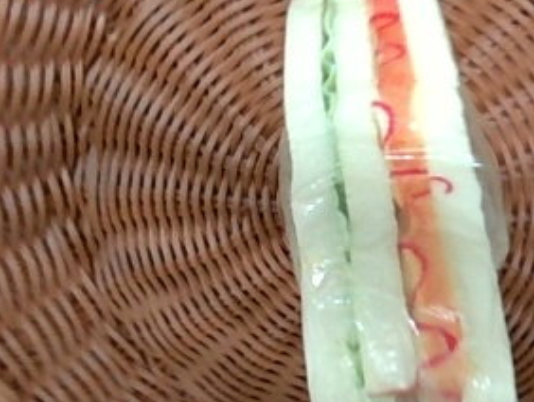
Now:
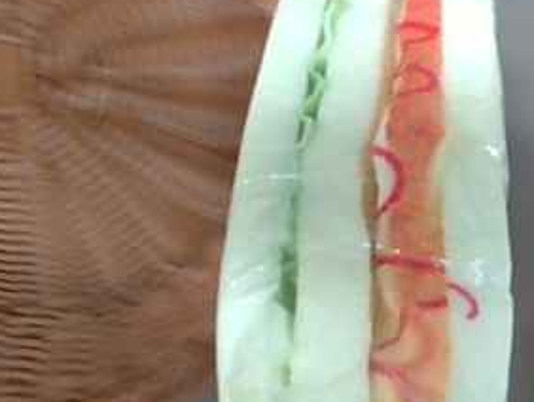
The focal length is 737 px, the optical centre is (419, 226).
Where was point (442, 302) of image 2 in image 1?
moved
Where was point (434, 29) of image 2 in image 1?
moved
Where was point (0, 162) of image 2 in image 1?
hidden
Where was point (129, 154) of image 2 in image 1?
hidden
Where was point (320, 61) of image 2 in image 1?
moved
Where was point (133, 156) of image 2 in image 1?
hidden
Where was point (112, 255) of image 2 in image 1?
out of view
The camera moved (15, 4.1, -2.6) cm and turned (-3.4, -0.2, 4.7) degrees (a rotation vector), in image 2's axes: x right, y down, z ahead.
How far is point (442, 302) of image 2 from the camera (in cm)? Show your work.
Same point in image 1: it moved, so can't triangulate
Depth by eye ≈ 11.8 cm
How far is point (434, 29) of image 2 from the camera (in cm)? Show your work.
Same point in image 1: it moved, so can't triangulate
Depth by eye ≈ 14.9 cm
